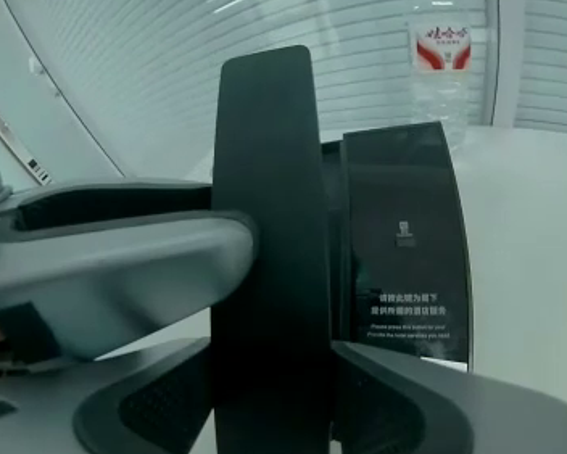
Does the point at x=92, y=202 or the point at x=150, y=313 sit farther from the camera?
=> Of the point at x=92, y=202 and the point at x=150, y=313, the more distant from the viewpoint is the point at x=92, y=202.
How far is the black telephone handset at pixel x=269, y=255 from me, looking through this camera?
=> The range from the camera to the black telephone handset at pixel x=269, y=255 is 95 millimetres.
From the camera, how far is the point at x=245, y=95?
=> From where the picture was taken, the point at x=245, y=95 is about 105 millimetres away.
